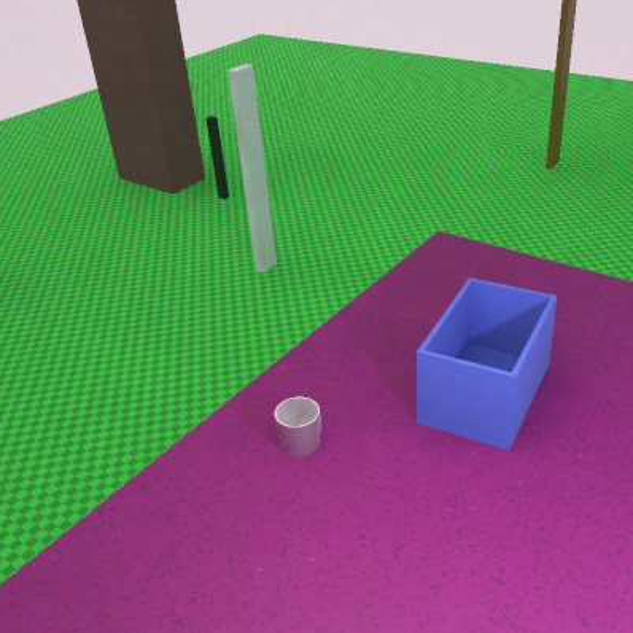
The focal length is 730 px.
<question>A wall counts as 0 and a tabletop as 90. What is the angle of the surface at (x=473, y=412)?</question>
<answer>0 deg</answer>
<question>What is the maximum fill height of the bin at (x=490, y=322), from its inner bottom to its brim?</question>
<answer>4.2 in</answer>
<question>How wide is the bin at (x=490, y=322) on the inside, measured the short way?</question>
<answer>4.2 in</answer>
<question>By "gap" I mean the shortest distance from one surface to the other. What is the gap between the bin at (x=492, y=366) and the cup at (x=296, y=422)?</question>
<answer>4.8 in</answer>
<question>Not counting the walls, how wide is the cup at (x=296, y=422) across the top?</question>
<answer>2.0 in</answer>
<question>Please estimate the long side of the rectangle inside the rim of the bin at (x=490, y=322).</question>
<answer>6.7 in</answer>
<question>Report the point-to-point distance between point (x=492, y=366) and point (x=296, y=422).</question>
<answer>11.1 in</answer>
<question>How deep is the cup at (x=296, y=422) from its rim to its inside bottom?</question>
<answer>1.8 in</answer>
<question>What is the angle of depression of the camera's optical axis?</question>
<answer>34 deg</answer>
